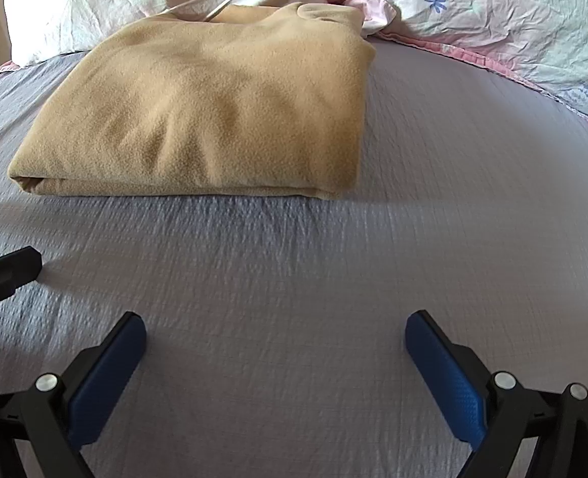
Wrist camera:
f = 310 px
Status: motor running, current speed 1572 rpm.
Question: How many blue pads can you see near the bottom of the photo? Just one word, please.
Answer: Two

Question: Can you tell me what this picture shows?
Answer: A folded, soft tan cloth lies on a grey fabric surface, with a pale patterned cloth behind it.

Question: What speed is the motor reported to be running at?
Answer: The motor is reported to be running at 1572 rpm.

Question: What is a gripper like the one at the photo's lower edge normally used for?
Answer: It is used to grasp, hold and move objects.

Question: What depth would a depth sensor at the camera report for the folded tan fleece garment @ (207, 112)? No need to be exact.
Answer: approx. 11 centimeters

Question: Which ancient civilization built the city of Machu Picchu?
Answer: Machu Picchu was built by the Inca civilization.

